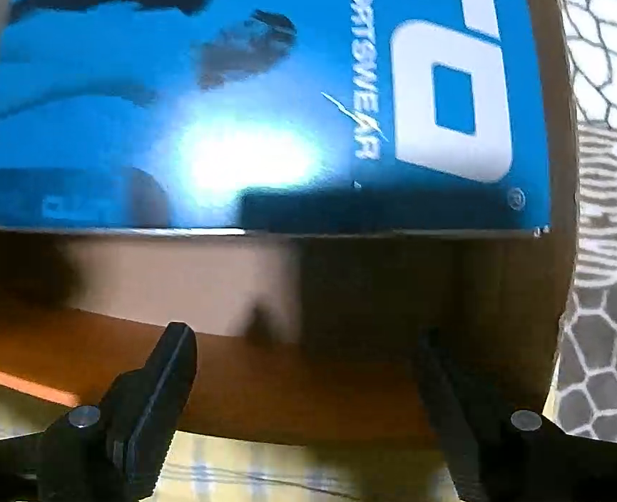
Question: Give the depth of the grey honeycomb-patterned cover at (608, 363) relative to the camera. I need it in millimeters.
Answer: 198 mm from the camera.

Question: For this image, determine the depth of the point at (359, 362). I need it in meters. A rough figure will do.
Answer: The point at (359, 362) sits about 0.19 m away.

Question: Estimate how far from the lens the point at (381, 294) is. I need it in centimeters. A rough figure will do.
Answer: I'd estimate 20 cm.

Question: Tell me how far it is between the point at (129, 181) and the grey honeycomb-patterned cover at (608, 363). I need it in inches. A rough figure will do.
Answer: roughly 10 in

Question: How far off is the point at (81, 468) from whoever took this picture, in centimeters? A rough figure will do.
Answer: Close to 6 cm.

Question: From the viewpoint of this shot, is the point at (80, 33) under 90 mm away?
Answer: no

